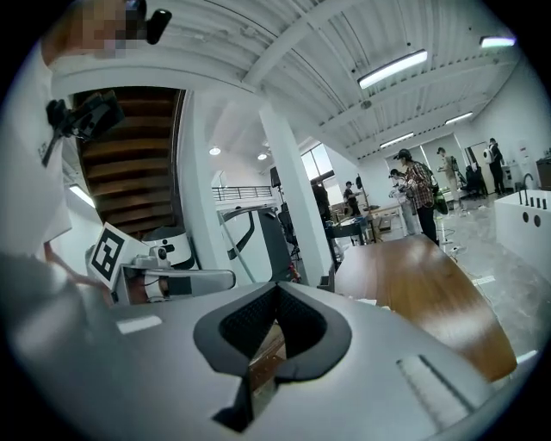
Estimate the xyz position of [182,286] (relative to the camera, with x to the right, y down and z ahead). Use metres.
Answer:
(-0.100, 0.071, 0.110)

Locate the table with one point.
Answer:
(422, 283)

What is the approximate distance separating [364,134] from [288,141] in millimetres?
3342

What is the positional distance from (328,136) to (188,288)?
3.56m

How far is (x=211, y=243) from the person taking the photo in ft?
2.61

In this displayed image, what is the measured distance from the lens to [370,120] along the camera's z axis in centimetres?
229.6

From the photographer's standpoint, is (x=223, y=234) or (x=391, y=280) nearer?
(x=391, y=280)

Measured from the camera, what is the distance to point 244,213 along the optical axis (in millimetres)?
1306

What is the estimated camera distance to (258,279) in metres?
1.22

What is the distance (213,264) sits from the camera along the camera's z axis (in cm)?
85.4

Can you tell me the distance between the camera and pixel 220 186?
5.91 meters

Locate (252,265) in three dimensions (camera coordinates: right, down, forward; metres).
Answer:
(-0.237, 0.458, 1.218)

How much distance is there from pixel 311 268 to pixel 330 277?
90.3 cm

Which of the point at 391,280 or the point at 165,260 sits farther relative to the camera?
the point at 391,280

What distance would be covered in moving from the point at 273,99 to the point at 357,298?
2118 millimetres

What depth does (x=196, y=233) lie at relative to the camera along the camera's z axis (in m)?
1.19

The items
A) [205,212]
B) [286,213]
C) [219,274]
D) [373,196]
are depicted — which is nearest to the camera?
[219,274]

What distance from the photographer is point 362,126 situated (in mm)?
2552
